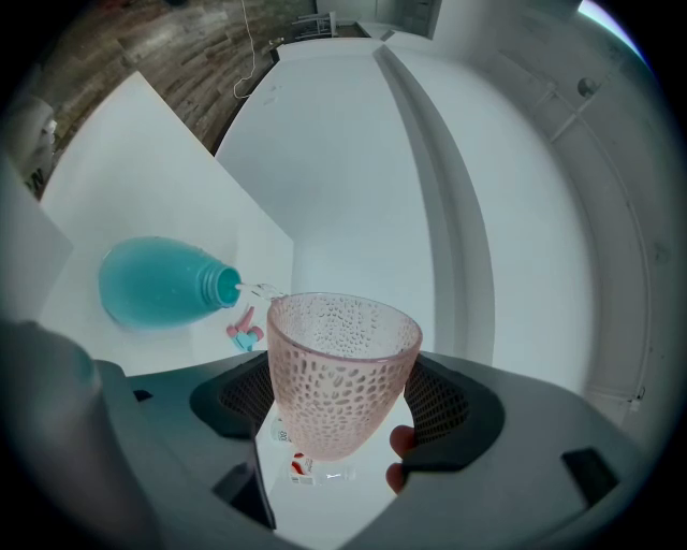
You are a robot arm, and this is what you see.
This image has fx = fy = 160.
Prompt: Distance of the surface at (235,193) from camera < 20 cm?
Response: nope

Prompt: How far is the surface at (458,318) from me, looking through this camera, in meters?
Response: 0.583 m

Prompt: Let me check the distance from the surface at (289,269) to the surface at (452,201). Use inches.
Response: 32.1 in

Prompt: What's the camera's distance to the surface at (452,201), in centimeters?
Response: 66.4 cm

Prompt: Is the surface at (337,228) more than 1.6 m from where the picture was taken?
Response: nope

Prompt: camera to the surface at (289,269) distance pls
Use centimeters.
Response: 57.0 cm

